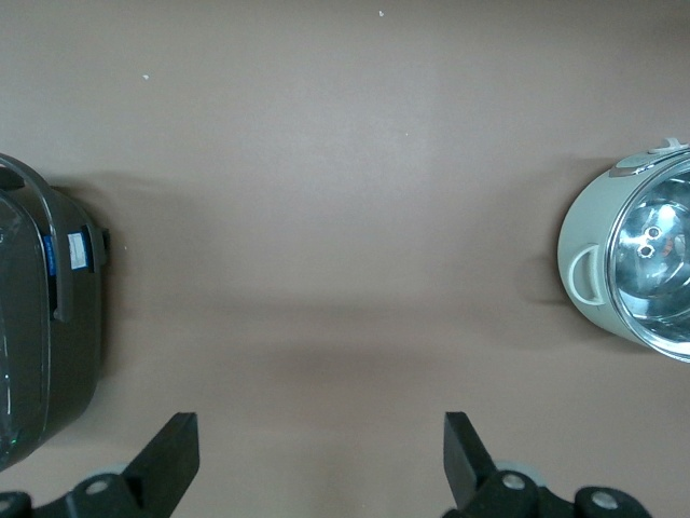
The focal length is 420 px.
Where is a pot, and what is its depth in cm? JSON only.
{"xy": [635, 260], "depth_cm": 55.6}
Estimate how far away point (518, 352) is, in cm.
62.0
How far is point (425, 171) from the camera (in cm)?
59.0
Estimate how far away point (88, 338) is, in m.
0.55
